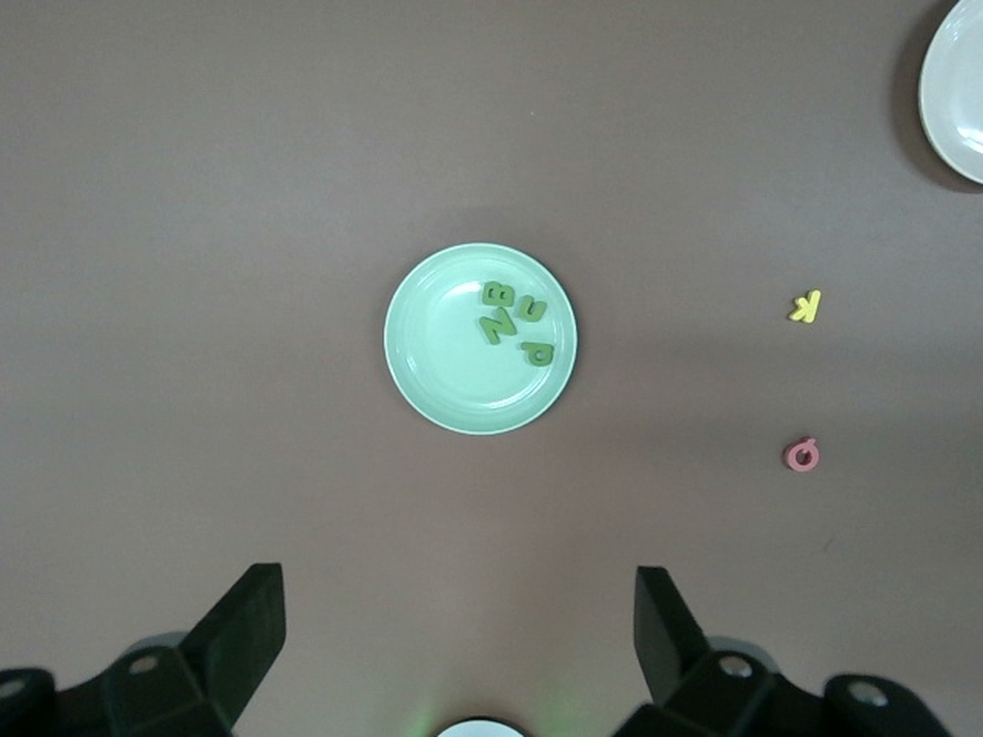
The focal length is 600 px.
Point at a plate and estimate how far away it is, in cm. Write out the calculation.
Position in the image: (479, 321)
Endpoints: (384, 338), (576, 338)
Size in the image = 576 - 384 = 192 px
Physical size ~ 19.9 cm
Distance from the camera = focal length * physical size / size in the image = 600 * 19.9 / 192 = 62.2 cm
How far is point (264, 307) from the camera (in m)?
0.644
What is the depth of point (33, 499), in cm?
69.8
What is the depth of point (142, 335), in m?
0.656
